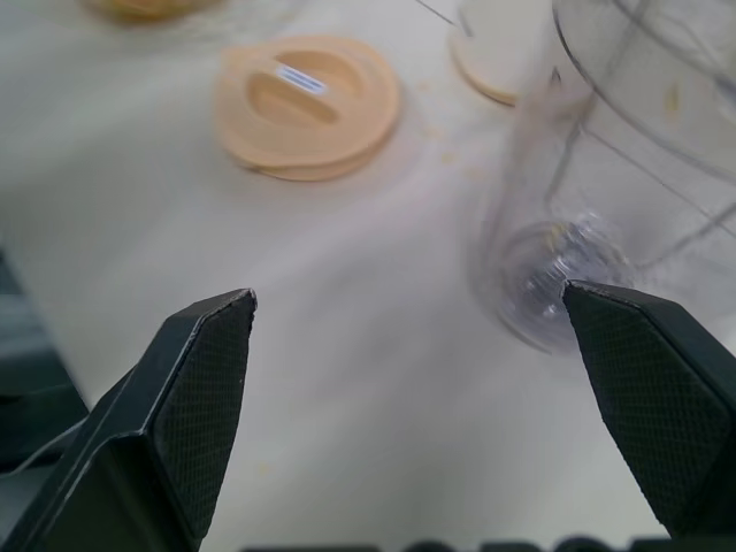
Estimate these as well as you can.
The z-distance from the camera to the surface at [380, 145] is 31.6 cm.
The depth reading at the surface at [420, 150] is 31.6 cm.
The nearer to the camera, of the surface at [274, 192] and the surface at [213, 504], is the surface at [213, 504].
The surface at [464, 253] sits 27.7 cm from the camera.
